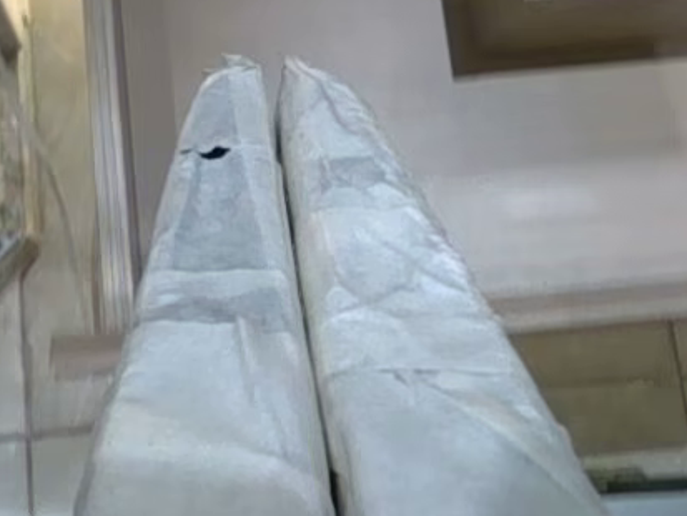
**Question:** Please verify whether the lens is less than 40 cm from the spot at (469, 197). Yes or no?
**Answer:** no

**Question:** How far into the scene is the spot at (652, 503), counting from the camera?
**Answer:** 74.6 cm

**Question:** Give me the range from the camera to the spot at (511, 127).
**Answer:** 76.4 cm

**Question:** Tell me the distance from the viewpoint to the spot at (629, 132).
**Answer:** 77.7 cm

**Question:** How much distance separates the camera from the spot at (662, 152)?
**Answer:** 77.9 cm

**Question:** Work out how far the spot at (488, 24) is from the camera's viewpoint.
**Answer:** 72.7 cm

